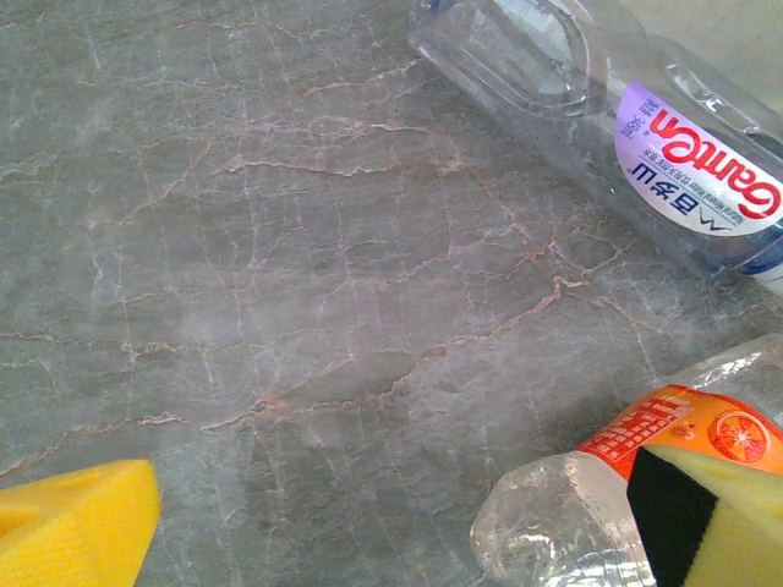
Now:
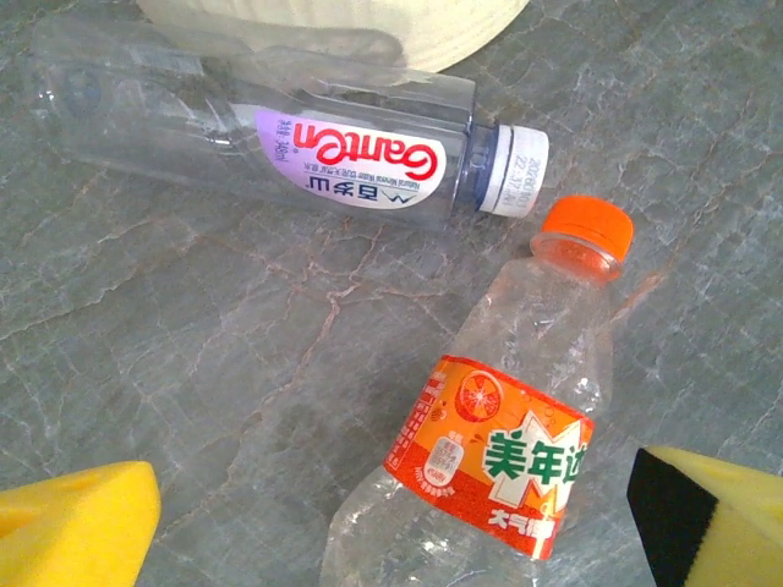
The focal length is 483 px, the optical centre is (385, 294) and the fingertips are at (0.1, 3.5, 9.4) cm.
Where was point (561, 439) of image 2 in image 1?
out of view
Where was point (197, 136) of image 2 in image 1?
[553, 76]
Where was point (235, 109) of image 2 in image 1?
[610, 69]
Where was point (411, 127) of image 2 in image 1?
[770, 165]
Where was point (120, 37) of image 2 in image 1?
out of view
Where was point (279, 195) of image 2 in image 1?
[580, 165]
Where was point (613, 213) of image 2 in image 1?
out of view
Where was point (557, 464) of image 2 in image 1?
out of view
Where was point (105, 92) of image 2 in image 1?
out of view
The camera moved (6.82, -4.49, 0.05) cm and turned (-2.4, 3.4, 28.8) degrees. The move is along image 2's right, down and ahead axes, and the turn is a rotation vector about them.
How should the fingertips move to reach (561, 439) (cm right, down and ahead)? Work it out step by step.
Match in image 1: out of view, so can't triangulate
Depth by eye ~ 13.3 cm
Right of the camera = (x - centre x) * depth / focal length = (561 - 385) * 13.3 / 483 = 4.8 cm
Down from the camera = (y - centre y) * depth / focal length = (439 - 294) * 13.3 / 483 = 4.0 cm
From the fingertips = (right, down, depth) - fingertips = (4.8, 4.0, 13.3) - (0.1, 3.5, 9.4) = (4.7, 0.5, 3.9) cm
Between the fingers? no
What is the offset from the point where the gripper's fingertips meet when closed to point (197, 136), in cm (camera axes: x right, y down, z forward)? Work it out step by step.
Match in image 1: (553, 76)
Lens distortion: small
Corrected for the turn = (553, 76) rotated by (2.4, -3.4, -28.8) degrees = (395, 7)
Disparity in x = 395 - 197 = 198 px
Pixels from centre = 395 - 385 = 10 px
Depth = (focal length * move right - pixels from centre * move ahead) / disparity = (483 * 6.82 - 10 * 0.05) / 198 = (3294.06 - 0.5) / 198 = 3293.56 / 198 = 16.6 cm
Right of the camera = (x - centre x) * depth / focal length = (197 - 385) * 16.6 / 483 = -6.5 cm
Down from the camera = (y - centre y) * depth / focal length = (136 - 294) * 16.6 / 483 = -5.4 cm
From the fingertips = (right, down, depth) - fingertips = (-6.5, -5.4, 16.6) - (0.1, 3.5, 9.4) = (-6.6, -8.9, 7.2) cm
Between the fingers? no
